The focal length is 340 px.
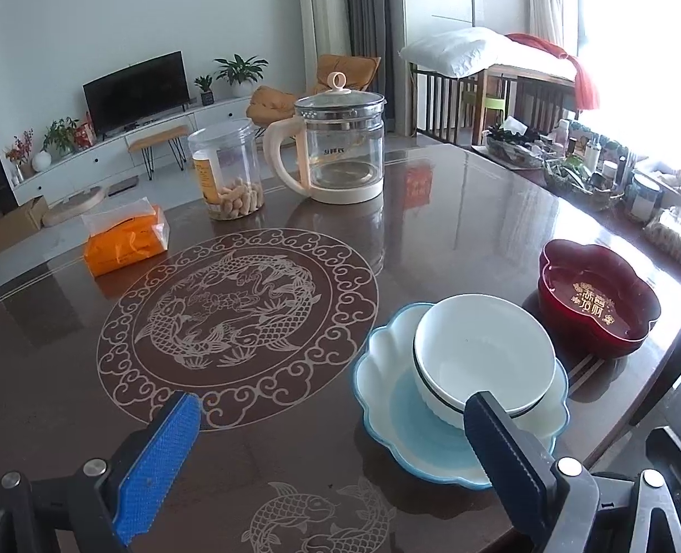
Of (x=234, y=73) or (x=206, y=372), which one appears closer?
(x=206, y=372)

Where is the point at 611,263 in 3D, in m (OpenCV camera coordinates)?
(0.371, -0.025, 0.360)

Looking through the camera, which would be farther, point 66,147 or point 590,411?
point 66,147

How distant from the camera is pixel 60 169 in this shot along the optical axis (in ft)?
6.582

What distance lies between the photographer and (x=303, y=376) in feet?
1.037

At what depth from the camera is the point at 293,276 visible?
0.437 metres

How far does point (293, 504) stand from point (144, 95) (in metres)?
3.031

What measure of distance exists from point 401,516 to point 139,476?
21.6 cm

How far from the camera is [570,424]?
24.8cm

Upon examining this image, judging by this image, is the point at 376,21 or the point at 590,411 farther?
the point at 376,21

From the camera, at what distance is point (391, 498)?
219 millimetres

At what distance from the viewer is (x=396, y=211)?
22.15 inches

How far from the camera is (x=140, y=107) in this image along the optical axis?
2.229 m

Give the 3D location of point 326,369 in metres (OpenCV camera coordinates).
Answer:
(-0.013, 0.089, 0.321)

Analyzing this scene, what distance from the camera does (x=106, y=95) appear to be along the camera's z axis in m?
2.023

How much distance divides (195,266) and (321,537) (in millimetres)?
396

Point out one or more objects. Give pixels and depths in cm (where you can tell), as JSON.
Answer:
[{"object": "glass kettle", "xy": [339, 146]}, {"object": "white ribbed bowl", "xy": [484, 348], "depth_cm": 25.3}, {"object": "orange tissue pack", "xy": [125, 243], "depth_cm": 47.0}, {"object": "dark glass-topped table", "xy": [270, 473]}, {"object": "pale blue scalloped plate", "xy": [403, 429], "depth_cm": 24.3}]

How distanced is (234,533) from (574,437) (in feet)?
1.001
